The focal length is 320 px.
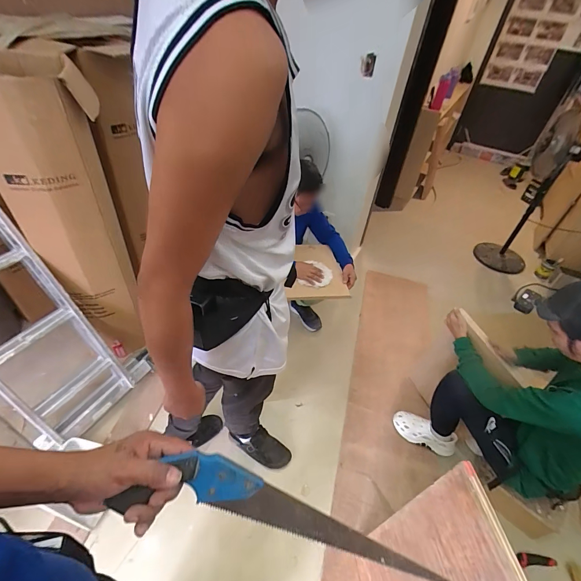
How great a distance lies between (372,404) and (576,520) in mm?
868

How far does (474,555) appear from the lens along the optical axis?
1.966ft

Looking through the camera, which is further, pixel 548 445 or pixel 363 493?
pixel 363 493

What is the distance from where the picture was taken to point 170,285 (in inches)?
19.01

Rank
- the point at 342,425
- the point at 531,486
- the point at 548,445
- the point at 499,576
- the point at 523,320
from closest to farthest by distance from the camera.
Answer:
the point at 499,576 < the point at 548,445 < the point at 531,486 < the point at 342,425 < the point at 523,320

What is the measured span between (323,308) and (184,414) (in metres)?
1.26

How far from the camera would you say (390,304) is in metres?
2.05

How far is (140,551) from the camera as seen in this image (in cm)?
112.9

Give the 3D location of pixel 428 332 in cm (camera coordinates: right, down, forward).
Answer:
(77.0, 23.4, 181.3)

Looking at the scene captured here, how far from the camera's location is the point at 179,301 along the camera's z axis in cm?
50.0

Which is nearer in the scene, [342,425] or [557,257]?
[342,425]

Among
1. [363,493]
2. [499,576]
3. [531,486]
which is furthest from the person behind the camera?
[363,493]

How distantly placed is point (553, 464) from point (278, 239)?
3.709 ft

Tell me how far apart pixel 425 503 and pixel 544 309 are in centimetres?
64.5

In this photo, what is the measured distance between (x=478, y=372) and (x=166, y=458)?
112.3 centimetres

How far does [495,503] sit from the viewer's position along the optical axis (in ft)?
4.36

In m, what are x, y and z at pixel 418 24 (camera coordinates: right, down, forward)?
(0.586, -1.216, 1.485)

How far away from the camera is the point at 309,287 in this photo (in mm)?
1473

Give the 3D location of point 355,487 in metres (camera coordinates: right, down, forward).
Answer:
(0.259, 0.791, 1.304)

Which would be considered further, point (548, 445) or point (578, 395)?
point (548, 445)

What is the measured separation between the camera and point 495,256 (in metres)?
2.45

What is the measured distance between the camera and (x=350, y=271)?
1.55 meters

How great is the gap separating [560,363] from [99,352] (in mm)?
1822
